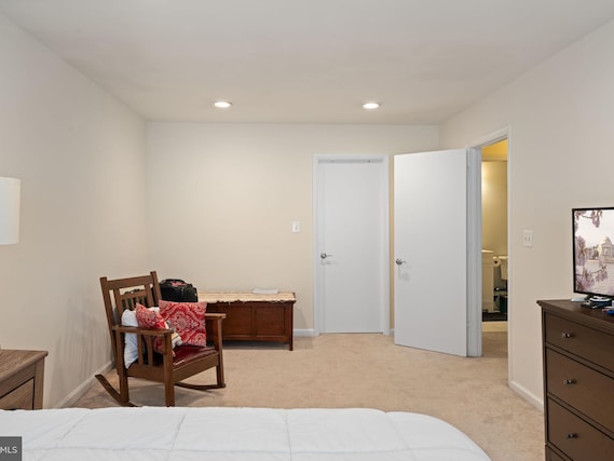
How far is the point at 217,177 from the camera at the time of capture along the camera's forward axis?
498cm

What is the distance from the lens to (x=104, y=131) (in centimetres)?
370

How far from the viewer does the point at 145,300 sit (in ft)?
11.8

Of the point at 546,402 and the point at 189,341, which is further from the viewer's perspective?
the point at 189,341

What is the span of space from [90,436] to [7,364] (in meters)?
0.84

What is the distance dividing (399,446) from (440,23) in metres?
2.27

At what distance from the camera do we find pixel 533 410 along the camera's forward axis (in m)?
3.12

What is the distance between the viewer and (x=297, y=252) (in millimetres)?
5065

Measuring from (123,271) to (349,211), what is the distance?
8.36 feet

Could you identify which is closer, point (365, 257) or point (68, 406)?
point (68, 406)

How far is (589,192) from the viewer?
270 cm

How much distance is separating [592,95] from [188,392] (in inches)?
132

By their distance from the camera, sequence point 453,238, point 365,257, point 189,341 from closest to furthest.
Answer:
point 189,341 < point 453,238 < point 365,257

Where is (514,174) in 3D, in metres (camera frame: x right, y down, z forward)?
(1.62, -0.44, 3.53)

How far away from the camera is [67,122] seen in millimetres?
3059

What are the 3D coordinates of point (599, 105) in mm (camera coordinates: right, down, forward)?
(1697, -727, 2642)

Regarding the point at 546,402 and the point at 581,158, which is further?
the point at 581,158

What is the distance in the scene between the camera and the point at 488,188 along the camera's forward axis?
6.67m

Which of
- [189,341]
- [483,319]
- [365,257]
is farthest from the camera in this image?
[483,319]

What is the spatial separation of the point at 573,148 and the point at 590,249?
756 mm

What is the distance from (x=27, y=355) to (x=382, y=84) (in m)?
3.07

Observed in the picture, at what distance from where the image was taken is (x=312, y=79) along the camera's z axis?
3.48 meters

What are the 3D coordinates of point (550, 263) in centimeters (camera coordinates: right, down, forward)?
(164, 23, 306)
